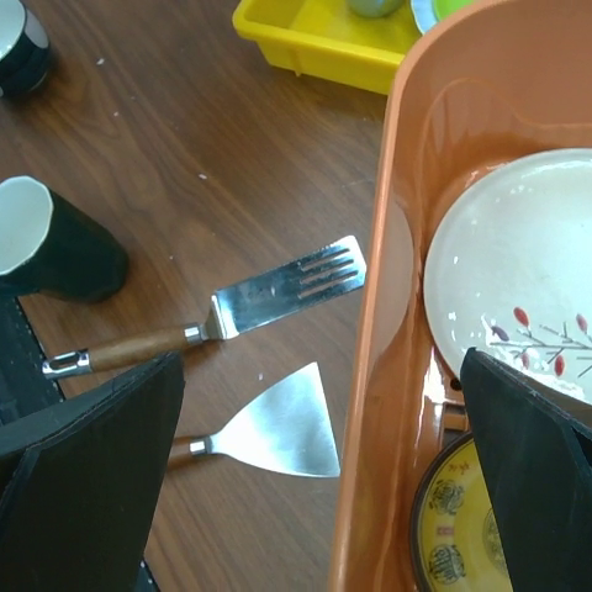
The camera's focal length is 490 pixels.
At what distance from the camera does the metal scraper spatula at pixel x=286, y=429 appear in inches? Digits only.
15.2

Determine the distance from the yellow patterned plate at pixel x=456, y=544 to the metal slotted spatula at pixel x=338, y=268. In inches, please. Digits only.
8.9

